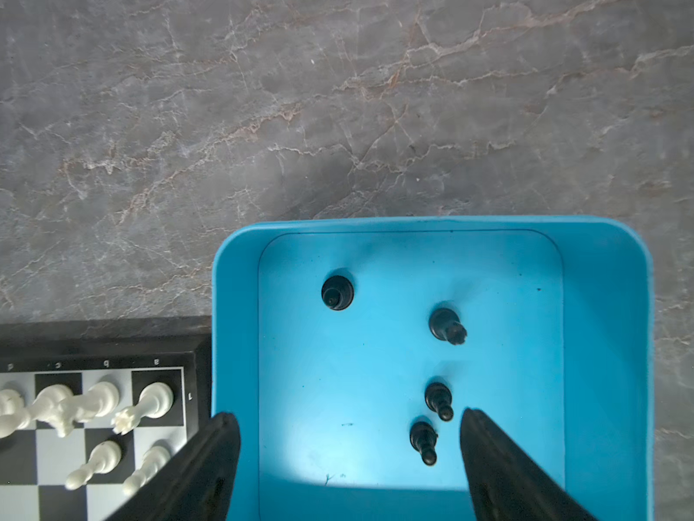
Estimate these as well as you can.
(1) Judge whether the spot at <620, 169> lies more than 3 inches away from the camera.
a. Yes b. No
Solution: a. Yes
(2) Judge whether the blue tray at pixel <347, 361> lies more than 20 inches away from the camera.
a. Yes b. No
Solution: b. No
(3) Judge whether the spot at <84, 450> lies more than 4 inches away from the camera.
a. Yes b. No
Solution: a. Yes
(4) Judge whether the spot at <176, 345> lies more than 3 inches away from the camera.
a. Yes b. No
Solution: a. Yes
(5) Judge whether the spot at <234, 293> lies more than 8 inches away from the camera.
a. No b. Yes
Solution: a. No
